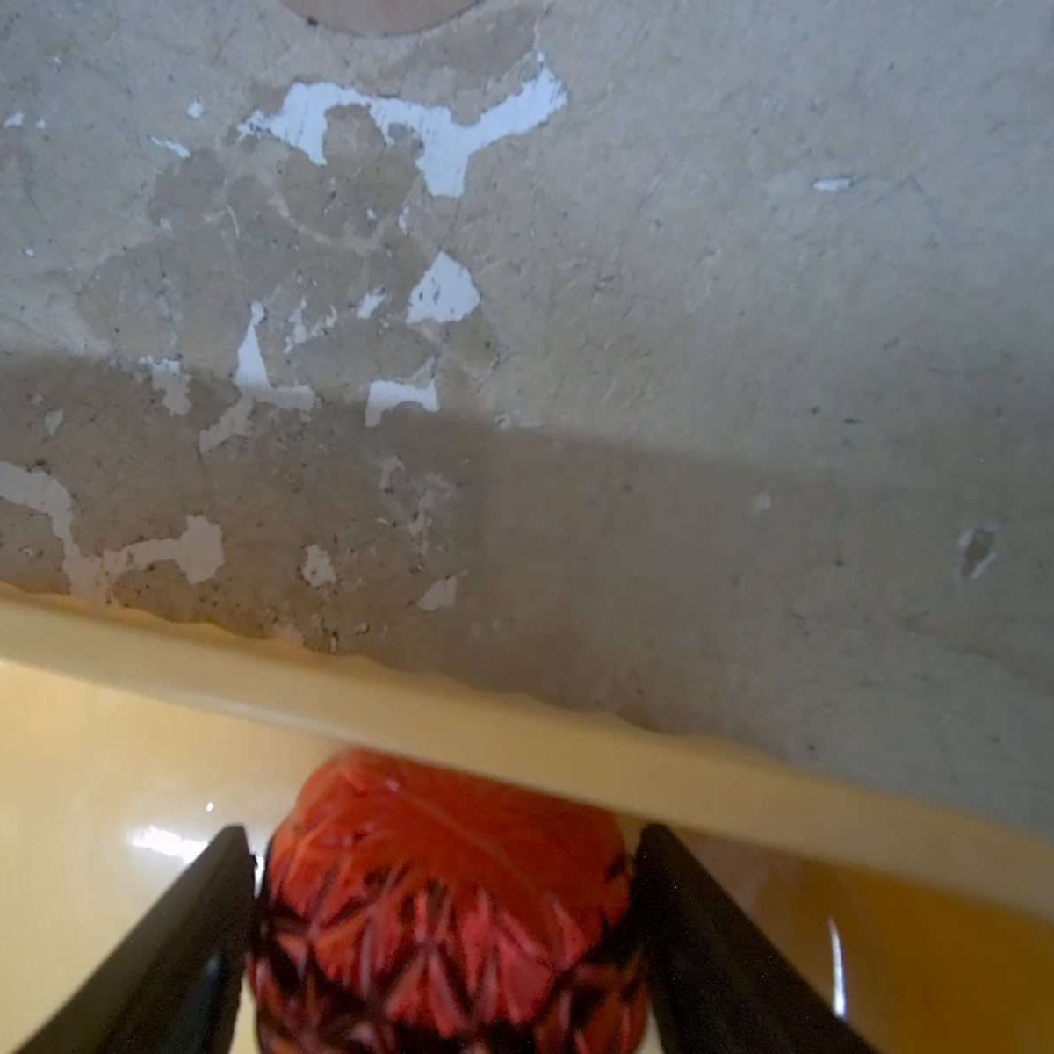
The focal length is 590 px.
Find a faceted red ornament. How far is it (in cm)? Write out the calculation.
Pixel: (447, 887)
Edge pixels: (261, 902), (628, 902)
Apparent span = 628 − 261 = 367 px
Actual span ≈ 4.7 cm
Distance from the camera = focal length × actual span / apparent span = 590 × 4.7 / 367 = 7.6 cm
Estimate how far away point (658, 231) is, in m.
0.119
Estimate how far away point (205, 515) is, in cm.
12.9
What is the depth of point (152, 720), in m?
0.123
